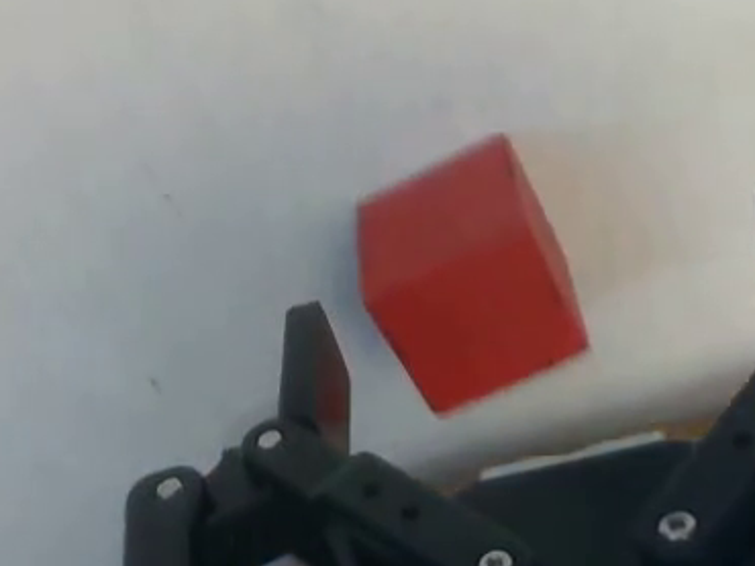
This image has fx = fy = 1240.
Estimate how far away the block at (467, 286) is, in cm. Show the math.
True size ~ 6.7 cm
Edges: (415, 176), (513, 382)
Apparent size = sqrt((513 - 415)**2 + (382 - 176)**2) = 228 px
Distance from the camera = focal length * true size / apparent size = 1240 * 6.7 / 228 = 36.4 cm
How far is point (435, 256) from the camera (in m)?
0.330
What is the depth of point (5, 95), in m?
0.345
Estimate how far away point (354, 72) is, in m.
0.345
